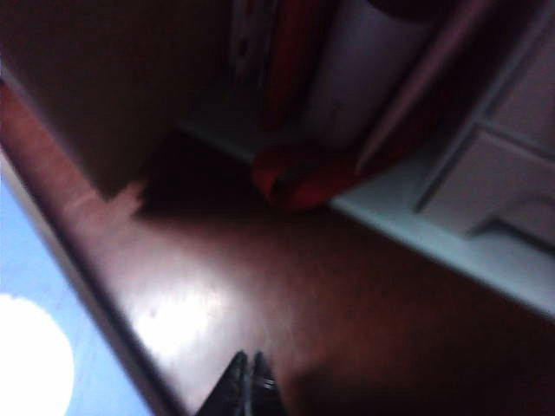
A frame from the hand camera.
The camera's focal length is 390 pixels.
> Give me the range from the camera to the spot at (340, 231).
The depth is 6.1 in.
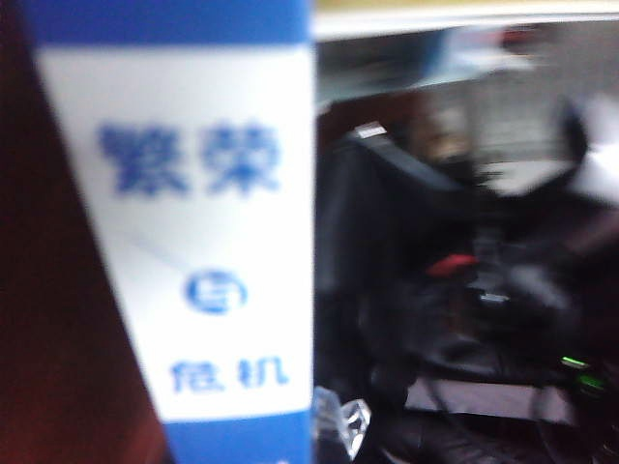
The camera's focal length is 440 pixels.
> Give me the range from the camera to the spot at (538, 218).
The depth is 8.7 in.
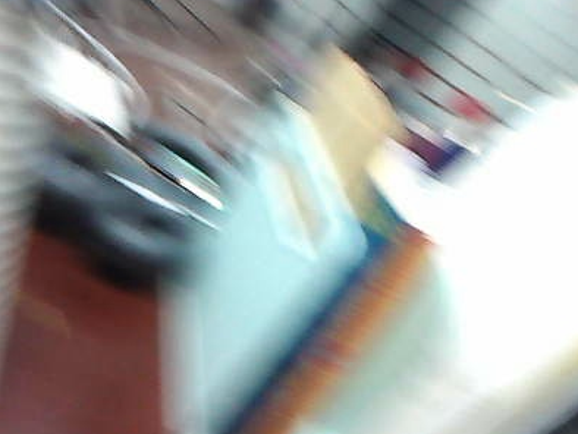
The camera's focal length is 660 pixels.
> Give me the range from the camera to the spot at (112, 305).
The depth is 20.1 in.
